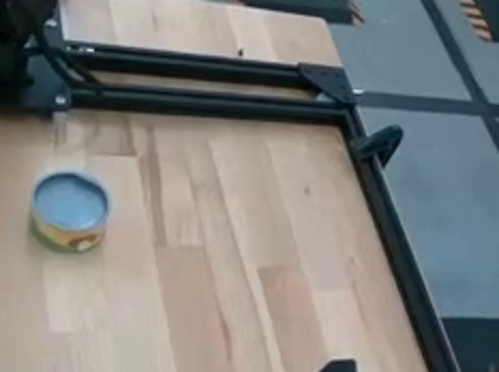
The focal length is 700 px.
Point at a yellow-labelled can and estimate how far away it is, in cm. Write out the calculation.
Position in the image: (67, 210)
Opposite edges: (69, 172), (69, 251)
Apparent span = 251 − 172 = 79 px
Real span ≈ 7.0 cm
Depth = focal length × real span ÷ apparent span = 700 × 7.0 ÷ 79 = 62.0 cm
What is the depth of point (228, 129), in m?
0.747
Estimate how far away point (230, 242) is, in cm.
66.8
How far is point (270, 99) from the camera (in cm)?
77.7
